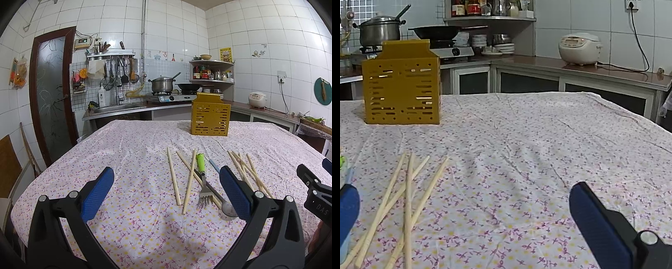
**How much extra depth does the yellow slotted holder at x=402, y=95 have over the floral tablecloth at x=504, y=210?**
19.8cm

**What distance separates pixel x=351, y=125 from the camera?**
43.3cm

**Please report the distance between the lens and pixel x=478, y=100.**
62.8cm

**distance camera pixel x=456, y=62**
143.3cm

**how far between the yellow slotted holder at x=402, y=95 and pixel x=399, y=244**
32.9cm

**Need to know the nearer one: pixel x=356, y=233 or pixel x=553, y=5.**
pixel x=356, y=233

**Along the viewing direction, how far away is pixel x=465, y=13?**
188.5cm

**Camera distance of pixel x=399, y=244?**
19.1cm

